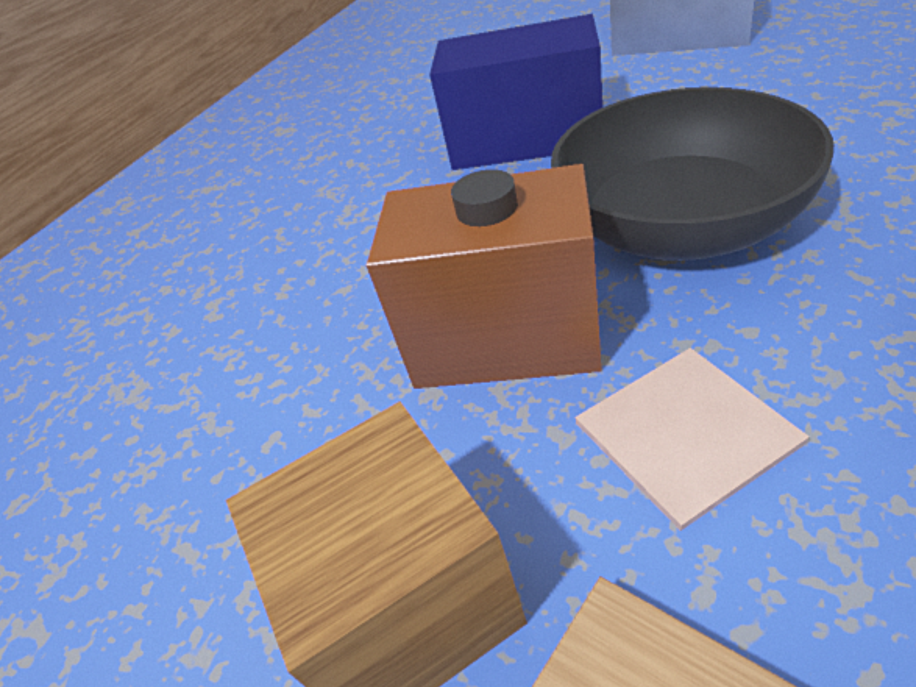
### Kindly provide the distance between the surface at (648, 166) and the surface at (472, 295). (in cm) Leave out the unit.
16.7

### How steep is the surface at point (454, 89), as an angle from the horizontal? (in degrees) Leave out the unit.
90

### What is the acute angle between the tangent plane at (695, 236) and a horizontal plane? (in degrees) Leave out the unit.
81

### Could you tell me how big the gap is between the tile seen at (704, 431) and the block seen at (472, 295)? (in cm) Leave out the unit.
1.5

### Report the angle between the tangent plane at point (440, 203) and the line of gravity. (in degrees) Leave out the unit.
90

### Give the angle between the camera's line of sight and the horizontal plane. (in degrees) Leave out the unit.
42

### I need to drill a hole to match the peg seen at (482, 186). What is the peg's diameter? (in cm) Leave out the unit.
2.3

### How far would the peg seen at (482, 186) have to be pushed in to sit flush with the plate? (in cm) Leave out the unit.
0.9

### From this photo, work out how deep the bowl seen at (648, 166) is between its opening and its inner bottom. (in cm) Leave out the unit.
2.9

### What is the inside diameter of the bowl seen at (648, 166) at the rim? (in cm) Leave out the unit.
11.8

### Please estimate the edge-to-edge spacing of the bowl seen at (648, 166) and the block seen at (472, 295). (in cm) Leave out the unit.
1.1

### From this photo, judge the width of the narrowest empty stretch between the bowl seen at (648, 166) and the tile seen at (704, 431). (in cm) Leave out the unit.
4.4

